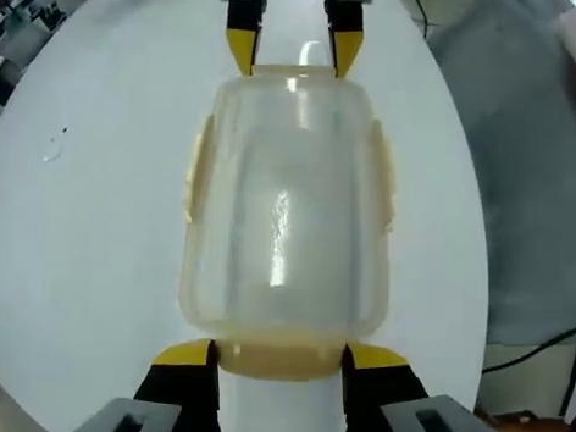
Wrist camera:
Point (476, 226) is how far from the camera? about 21.9 centimetres
Which sits in front relative to the camera, point (459, 175) or point (359, 349)? point (359, 349)
How far does the camera sit from point (93, 193)? about 25.0 centimetres
Say the depth of point (90, 345). about 19.7 centimetres
At what distance from the camera does point (443, 166) appear? about 23.9 centimetres
What's the camera's distance to point (394, 100)? about 26.5 centimetres
